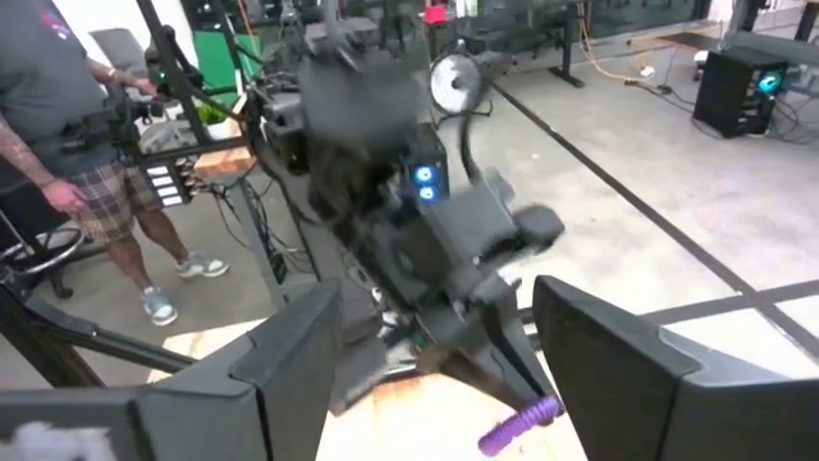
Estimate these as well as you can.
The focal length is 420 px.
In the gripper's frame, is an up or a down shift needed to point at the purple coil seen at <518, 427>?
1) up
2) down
2
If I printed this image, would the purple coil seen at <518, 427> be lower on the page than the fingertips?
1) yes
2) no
1
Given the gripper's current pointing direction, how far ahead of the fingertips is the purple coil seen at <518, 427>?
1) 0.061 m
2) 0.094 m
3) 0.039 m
1
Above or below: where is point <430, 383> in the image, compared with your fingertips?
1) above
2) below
2
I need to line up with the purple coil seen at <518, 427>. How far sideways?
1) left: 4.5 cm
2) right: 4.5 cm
2
